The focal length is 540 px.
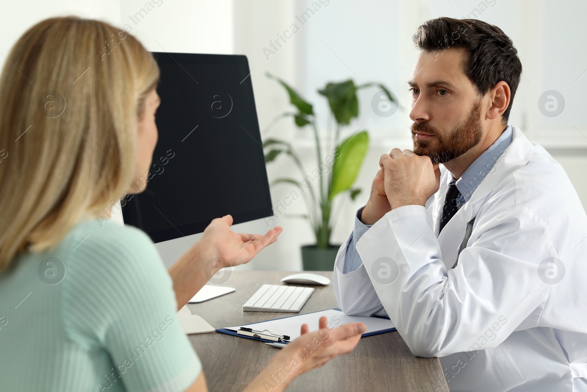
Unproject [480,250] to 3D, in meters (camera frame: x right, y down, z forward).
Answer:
(0.37, 0.11, 1.07)

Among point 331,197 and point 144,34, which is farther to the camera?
point 331,197

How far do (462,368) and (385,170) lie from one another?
0.47m

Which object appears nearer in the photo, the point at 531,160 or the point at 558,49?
the point at 531,160

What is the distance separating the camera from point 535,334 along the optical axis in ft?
3.63

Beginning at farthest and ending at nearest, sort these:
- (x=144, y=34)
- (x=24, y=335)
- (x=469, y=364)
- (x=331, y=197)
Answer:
(x=331, y=197) → (x=144, y=34) → (x=469, y=364) → (x=24, y=335)

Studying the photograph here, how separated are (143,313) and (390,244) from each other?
0.64m

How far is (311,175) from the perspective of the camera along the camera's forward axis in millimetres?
3835

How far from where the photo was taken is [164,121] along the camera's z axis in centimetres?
118

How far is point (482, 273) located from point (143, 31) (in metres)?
2.37

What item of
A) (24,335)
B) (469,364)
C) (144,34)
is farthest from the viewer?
(144,34)

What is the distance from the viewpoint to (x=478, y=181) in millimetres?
1383

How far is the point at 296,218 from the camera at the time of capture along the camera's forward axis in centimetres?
394

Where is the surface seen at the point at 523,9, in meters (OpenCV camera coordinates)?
(1.55, -1.26, 3.63)

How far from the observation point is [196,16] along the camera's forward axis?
3222 millimetres

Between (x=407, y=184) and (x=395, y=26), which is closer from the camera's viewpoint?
(x=407, y=184)

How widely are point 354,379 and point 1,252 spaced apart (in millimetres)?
565

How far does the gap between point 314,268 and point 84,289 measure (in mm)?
2869

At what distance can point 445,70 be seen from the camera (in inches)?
54.9

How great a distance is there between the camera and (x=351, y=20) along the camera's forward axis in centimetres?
379

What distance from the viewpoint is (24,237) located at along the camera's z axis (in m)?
0.62

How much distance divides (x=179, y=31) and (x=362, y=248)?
2.25 meters

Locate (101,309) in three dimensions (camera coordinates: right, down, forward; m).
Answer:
(-0.20, 0.12, 0.58)
